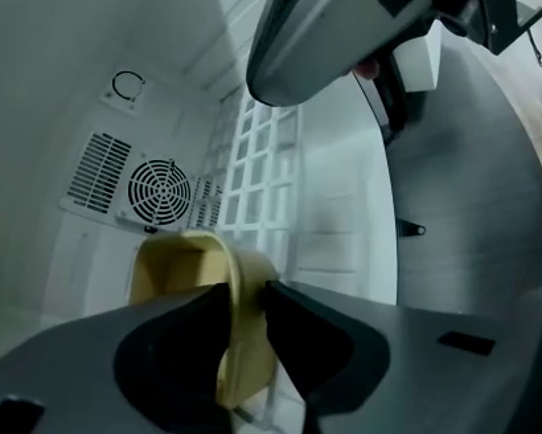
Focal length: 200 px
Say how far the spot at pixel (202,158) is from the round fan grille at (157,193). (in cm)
approx. 8.8 centimetres
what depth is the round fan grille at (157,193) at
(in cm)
approx. 21.3 centimetres
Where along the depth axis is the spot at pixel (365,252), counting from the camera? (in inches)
approx. 12.1 inches
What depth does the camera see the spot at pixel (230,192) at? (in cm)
approx. 19.9 centimetres
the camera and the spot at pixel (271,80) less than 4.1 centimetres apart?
no
